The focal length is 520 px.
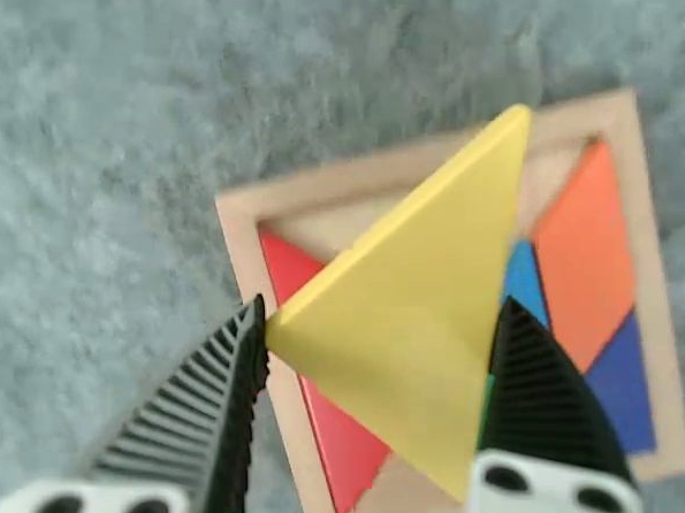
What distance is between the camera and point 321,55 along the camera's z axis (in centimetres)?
15.3

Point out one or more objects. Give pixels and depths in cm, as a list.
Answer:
- big yellow triangle (416, 307): 10.6 cm

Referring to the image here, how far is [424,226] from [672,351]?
0.357 feet

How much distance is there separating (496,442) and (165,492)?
5.0 centimetres

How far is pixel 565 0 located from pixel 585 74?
0.071 ft

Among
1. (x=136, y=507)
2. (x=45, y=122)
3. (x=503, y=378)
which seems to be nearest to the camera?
(x=136, y=507)

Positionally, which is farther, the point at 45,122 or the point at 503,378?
the point at 45,122

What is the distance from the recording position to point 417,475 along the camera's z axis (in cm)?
16.4

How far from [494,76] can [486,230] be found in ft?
0.248

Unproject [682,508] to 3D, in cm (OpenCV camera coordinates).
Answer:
(11.5, 8.6, 17.7)

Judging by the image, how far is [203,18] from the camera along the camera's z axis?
151mm

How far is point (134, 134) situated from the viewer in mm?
155

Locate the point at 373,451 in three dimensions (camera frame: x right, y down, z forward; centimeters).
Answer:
(1.0, 6.0, 16.1)

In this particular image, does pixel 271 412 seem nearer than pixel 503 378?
No

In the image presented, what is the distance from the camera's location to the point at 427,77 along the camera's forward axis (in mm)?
154

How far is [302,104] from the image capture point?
0.154 metres

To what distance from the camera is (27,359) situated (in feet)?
0.541

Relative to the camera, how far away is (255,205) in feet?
0.492
